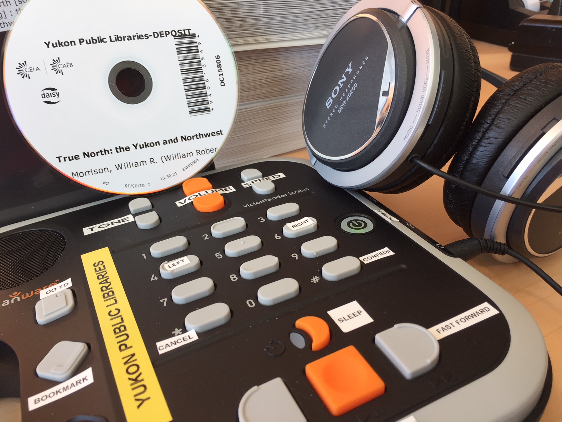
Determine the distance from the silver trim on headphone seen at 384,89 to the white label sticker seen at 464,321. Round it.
Best guess: 11cm.
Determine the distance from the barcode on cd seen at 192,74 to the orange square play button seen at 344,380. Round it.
Best guess: 18cm.
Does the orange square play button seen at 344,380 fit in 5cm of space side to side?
Yep.
